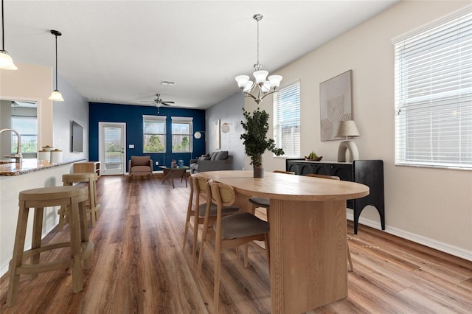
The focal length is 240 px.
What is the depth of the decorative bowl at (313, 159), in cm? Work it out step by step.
Opposite edges: (305, 159), (322, 158)
Actual span ~ 27.1 cm
Apparent span = sqrt((322 - 305)**2 + (159 - 158)**2) = 17 px
Distance = focal length * actual span / apparent span = 240 * 27.1 / 17 = 382.6 cm
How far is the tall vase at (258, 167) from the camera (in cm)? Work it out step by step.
Opposite edges: (258, 156), (259, 178)
Actual span ~ 20.1 cm
Apparent span = sqrt((259 - 258)**2 + (178 - 156)**2) = 22 px
Distance = focal length * actual span / apparent span = 240 * 20.1 / 22 = 219.3 cm
